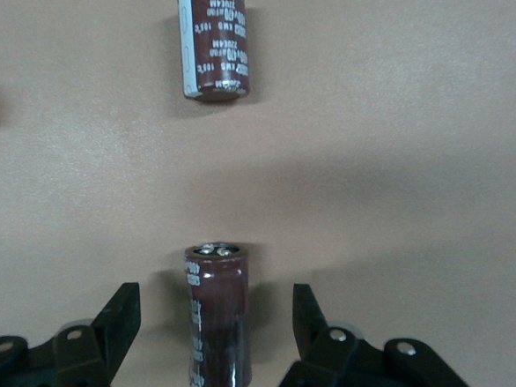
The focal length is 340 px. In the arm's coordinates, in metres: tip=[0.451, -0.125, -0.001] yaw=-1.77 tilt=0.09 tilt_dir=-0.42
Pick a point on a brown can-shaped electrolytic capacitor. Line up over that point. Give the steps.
Brown can-shaped electrolytic capacitor: at (217, 313)
Spot straight below the gripper: (215, 309)
Offset right in the image: about 0.001 m
Offset up in the image: about 0.005 m
Image right, in the arm's axes = (cos(yaw), sin(yaw)) = (cos(-1.77), sin(-1.77)) = (-0.198, -0.980)
Image up, in the arm's axes = (-sin(yaw), cos(yaw)) = (0.980, -0.198)
Move = offset right * image right + offset up * image up = 0.001 * (-0.198, -0.980) + 0.005 * (0.980, -0.198) = (0.005, -0.002) m
Target = tip + move = (0.451, -0.125) + (0.005, -0.002) = (0.456, -0.127) m
Length of the move = sqrt(0.005^2 + (-0.002)^2) = 0.005 m
Lined up before moving (within 0.02 m)? 0.005 < 0.02, so yes
